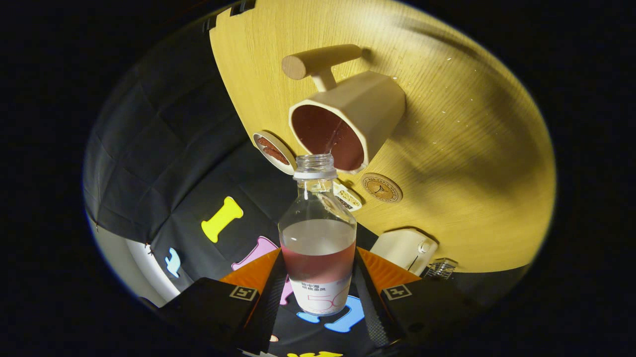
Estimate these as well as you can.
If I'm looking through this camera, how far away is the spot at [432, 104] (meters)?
Somewhere near 0.128 m.
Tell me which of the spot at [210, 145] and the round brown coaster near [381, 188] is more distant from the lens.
The spot at [210, 145] is deeper.
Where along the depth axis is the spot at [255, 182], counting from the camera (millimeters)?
Around 835 mm.
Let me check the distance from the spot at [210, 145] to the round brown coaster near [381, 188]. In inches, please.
I get 40.2 in.
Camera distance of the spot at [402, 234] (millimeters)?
Its depth is about 359 mm.
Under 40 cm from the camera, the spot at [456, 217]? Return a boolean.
True
